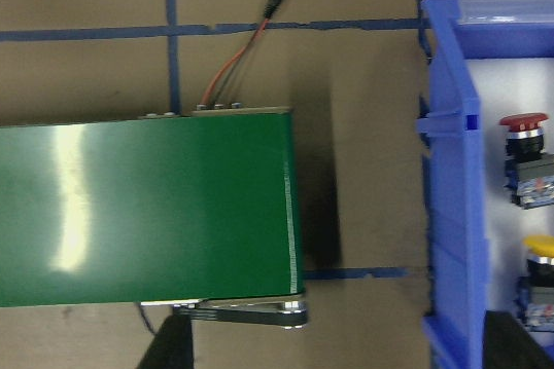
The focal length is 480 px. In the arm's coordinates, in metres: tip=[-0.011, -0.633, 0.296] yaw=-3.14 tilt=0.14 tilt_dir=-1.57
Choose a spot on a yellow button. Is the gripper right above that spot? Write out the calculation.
Yellow button: at (546, 245)
Where the gripper would land: (313, 221)
Gap right in the image ≈ 0.194 m
Gap up in the image ≈ -0.017 m
Image right, in the arm's axes = (cos(yaw), sin(yaw)) = (cos(-3.14), sin(-3.14)) = (-1.000, -0.002)
Image up, in the arm's axes = (-sin(yaw), cos(yaw)) = (0.002, -1.000)
Move = gap right · image right + gap up · image up = 0.194 · (-1.000, -0.002) + (-0.017) · (0.002, -1.000) = (-0.194, 0.017) m
New position = tip + move = (-0.011, -0.633) + (-0.194, 0.017) = (-0.205, -0.616) m
Distance to move = √((-0.194)² + 0.017²) = 0.195 m
Lined up (within 0.02 m)? 0.195 ≥ 0.02, so no
